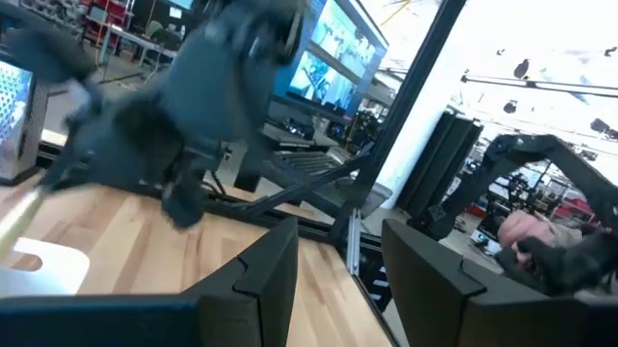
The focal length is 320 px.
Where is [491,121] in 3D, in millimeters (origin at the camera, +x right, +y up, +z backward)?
(2660, 750, -4532)

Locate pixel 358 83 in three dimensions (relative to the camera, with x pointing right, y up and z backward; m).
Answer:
(0.215, 0.393, -1.370)

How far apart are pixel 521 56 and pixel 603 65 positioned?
84.5 cm

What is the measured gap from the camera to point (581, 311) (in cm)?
3.6

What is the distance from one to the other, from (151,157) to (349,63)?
1.129m

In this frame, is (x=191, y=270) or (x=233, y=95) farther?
(x=191, y=270)

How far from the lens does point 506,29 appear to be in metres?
4.113

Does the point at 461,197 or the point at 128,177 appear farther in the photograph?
the point at 461,197

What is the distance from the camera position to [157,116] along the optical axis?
0.728 feet

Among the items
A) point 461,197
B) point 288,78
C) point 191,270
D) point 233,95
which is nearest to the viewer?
point 233,95

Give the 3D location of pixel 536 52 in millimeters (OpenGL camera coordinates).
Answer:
(2922, 1549, -3983)

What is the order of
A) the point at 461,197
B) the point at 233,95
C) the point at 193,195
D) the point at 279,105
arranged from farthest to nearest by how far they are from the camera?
the point at 279,105 → the point at 461,197 → the point at 193,195 → the point at 233,95

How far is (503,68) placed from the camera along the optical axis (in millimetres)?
4200

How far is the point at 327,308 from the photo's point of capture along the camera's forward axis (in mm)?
515

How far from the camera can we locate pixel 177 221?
0.279m

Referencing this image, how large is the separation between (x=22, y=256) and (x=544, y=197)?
18.328 feet

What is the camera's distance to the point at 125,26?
3.809 metres

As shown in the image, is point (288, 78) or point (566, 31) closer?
point (288, 78)

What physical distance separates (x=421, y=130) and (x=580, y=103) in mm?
1907

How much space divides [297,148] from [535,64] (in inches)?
171.17

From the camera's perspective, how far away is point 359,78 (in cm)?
135.7

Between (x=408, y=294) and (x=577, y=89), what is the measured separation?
15.946 feet

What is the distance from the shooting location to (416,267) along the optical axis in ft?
0.256
